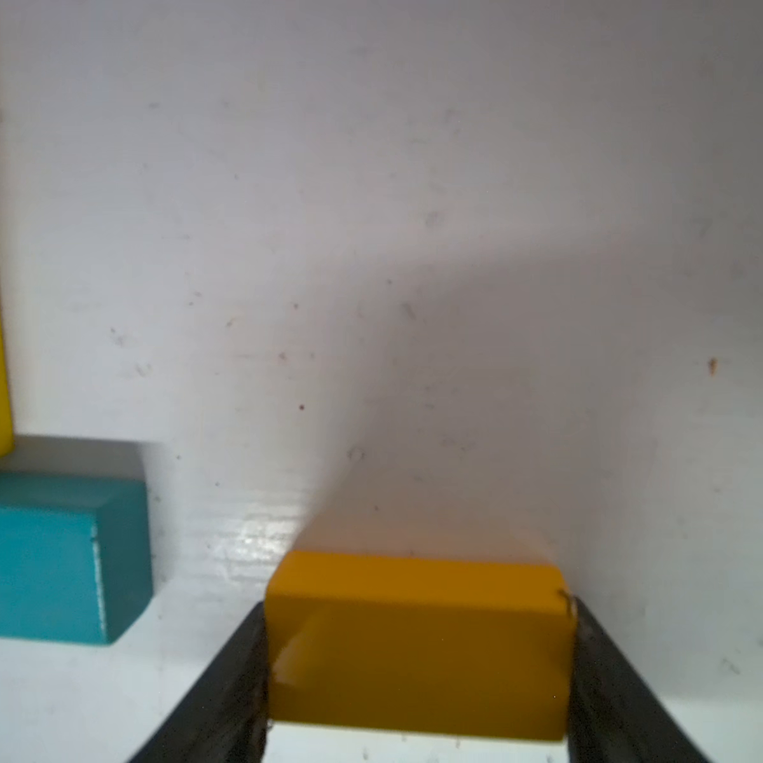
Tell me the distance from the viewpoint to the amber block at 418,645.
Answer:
3.1 inches
